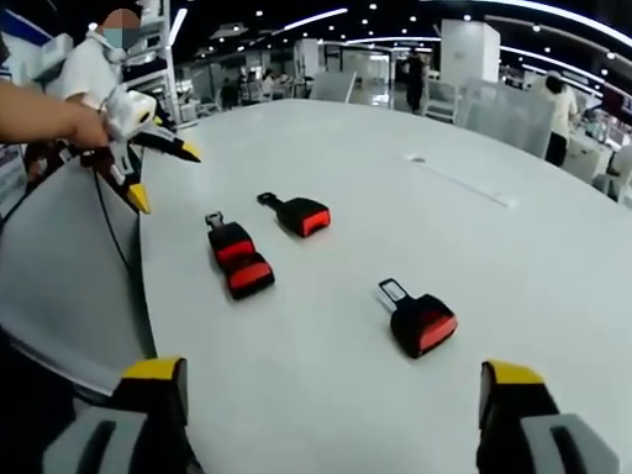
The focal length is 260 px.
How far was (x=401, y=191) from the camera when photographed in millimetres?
442

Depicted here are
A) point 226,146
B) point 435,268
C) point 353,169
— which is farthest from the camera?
point 226,146

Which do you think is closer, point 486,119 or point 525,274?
point 525,274

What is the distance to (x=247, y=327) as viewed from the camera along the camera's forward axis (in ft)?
0.79

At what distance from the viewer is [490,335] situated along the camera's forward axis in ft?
0.67

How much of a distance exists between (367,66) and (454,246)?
20.462ft

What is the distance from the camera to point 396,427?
0.502 ft

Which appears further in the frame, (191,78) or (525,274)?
(191,78)

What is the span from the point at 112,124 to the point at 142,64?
8.023 ft

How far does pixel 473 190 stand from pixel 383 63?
603.7 cm

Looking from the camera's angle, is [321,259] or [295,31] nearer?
[321,259]

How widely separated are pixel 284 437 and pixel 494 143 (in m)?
1.04

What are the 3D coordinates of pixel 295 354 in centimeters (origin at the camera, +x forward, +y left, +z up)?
(21.4, 1.8, -10.4)

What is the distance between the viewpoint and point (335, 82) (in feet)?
5.23

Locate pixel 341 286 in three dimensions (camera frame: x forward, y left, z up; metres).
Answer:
(0.276, -0.027, -0.053)

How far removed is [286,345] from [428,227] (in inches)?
10.06

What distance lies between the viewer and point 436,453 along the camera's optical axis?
0.13 metres

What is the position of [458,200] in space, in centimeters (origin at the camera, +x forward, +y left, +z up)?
(41.3, -25.2, 6.7)

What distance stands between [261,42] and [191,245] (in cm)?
689.2

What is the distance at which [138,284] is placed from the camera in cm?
32.5

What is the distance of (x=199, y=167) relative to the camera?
0.65 m

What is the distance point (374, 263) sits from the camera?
0.30 metres

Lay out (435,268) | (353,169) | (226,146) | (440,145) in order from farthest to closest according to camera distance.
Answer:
(226,146) → (440,145) → (353,169) → (435,268)
